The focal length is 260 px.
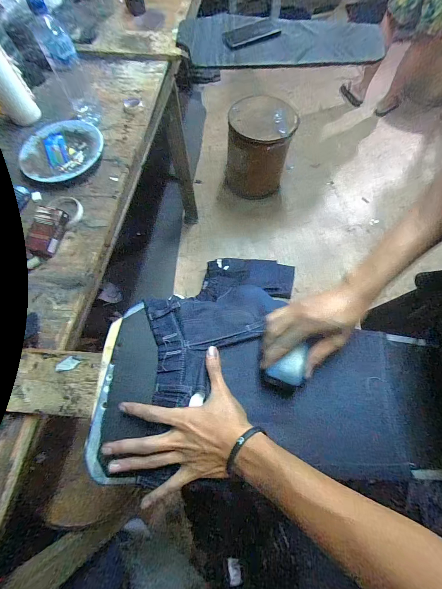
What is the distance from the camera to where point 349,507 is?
0.784 ft

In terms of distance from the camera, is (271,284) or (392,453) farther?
(271,284)

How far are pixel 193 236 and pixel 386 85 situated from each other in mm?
2033

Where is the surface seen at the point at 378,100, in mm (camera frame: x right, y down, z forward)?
(1253, -1550, 2062)

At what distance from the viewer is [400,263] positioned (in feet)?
1.087

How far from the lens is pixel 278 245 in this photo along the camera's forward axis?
1515mm

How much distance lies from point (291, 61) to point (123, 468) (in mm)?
1033

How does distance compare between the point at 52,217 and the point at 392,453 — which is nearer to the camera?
the point at 392,453

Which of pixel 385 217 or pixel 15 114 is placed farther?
pixel 385 217

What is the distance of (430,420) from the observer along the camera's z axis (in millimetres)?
362

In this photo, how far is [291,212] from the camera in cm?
165.8

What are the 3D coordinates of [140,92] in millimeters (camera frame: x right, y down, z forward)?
(-233, -589, 751)

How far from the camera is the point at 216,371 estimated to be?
369 mm

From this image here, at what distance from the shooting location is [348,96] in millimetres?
1999

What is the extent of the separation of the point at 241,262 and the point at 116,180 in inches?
36.10

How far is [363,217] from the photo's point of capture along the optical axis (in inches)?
62.96

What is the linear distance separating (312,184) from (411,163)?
72.5cm

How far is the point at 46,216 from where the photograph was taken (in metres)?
0.523

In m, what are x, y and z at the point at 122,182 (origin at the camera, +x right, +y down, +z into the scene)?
(-0.232, -0.264, 0.609)

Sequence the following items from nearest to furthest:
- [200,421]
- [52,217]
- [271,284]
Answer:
[200,421] < [52,217] < [271,284]

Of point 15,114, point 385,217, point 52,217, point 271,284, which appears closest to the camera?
point 52,217

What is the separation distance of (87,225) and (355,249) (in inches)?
54.81

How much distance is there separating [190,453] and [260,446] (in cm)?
9.0
